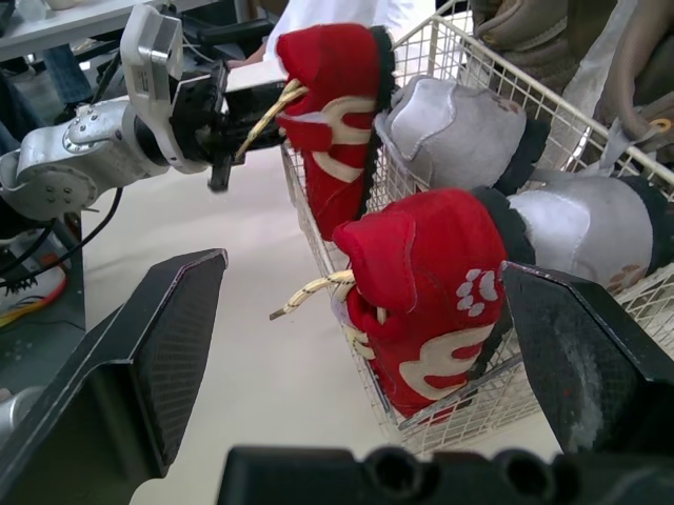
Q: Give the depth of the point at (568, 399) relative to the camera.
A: 7.4 cm
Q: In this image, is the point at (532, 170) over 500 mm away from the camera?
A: No
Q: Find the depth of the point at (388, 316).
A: 16.5 cm
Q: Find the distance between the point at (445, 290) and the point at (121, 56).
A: 22.5 cm
